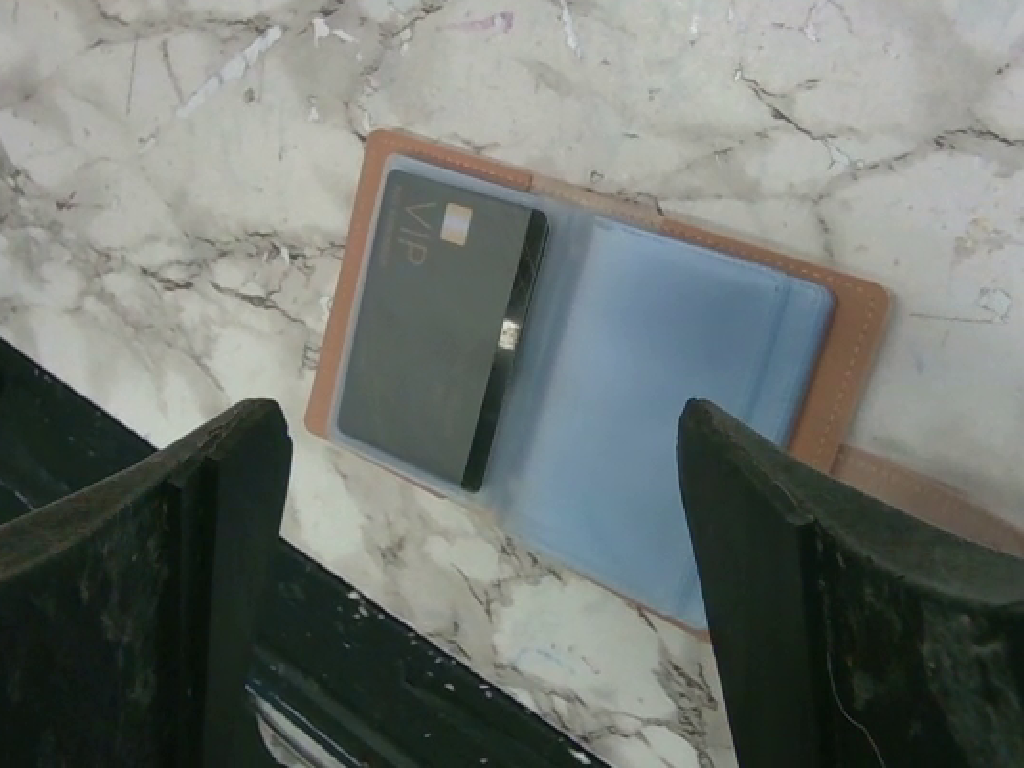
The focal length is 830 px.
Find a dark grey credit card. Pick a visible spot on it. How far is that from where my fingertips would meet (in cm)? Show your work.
Where the fingertips would meet: pixel (479, 419), depth ≈ 14.9 cm
Dark grey credit card: pixel (454, 255), depth ≈ 24.2 cm
Forward = object depth − fingertip depth = 24.2 − 14.9 = 9.3 cm
Right of the fingertips ≈ -1.1 cm
Down from the fingertips ≈ -3.6 cm
Distance = √(forward² + right² + down²) = √(9.3² + (-1.1)² + (-3.6)²) = 10.0 cm
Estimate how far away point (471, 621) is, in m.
0.265
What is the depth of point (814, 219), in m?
0.204
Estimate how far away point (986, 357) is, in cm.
18.8
